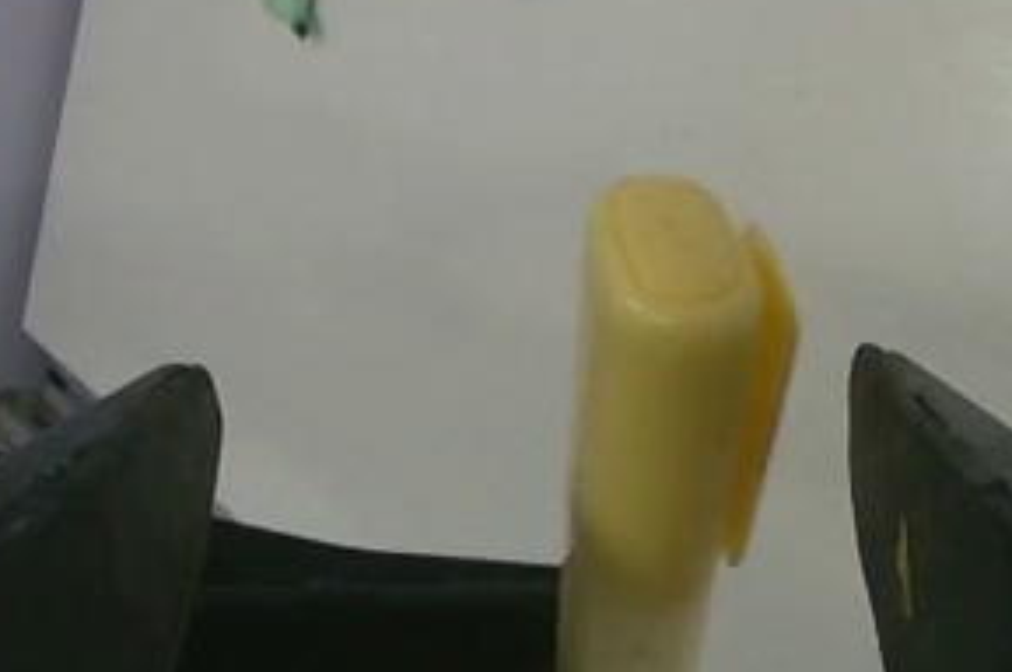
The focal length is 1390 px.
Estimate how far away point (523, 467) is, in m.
0.42
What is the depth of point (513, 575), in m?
0.18
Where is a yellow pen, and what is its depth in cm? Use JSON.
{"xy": [684, 316], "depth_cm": 12.2}
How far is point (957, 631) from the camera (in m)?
0.11
